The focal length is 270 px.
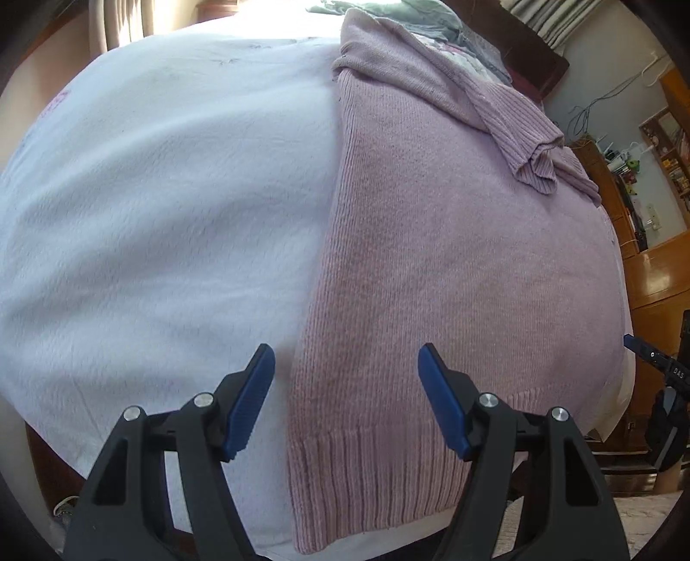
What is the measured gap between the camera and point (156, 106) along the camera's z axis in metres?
0.149

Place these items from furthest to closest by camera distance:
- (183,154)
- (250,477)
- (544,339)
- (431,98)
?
(431,98) > (544,339) > (183,154) > (250,477)

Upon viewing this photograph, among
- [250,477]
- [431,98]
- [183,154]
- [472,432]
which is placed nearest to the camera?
[472,432]

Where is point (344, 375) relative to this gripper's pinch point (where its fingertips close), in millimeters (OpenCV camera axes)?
(0, 9, -9)

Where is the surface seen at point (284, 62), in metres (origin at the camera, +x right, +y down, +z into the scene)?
(-0.072, -0.257, 0.223)

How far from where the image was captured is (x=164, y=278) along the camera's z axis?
0.123 metres

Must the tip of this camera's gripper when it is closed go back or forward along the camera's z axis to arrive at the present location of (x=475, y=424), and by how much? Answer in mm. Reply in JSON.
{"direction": "back", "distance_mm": 65}

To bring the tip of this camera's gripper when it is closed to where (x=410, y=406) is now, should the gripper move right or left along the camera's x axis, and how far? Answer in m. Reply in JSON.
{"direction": "right", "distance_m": 0.035}

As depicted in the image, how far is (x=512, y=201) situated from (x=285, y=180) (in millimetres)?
204

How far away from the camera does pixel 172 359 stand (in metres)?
0.114

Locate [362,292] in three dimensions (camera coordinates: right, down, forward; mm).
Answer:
(8, 5, 132)

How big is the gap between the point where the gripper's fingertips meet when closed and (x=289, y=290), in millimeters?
43

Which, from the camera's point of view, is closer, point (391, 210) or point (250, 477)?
point (250, 477)

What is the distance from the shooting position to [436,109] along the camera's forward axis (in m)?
0.219

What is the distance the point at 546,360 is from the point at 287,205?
23.2 cm

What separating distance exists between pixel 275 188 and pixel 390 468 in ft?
0.569

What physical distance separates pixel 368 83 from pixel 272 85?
9.2 centimetres

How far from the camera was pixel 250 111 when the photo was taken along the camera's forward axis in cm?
16.7

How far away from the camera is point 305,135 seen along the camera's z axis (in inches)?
6.38

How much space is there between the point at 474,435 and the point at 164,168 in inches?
8.15

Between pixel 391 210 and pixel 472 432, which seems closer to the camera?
pixel 472 432

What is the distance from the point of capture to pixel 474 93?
0.225m

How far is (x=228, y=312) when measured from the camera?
0.416 ft

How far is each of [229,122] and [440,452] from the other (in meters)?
0.265

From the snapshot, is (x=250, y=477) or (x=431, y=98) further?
(x=431, y=98)

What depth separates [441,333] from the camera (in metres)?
0.143

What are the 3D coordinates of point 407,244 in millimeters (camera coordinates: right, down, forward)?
(36, -22, 150)
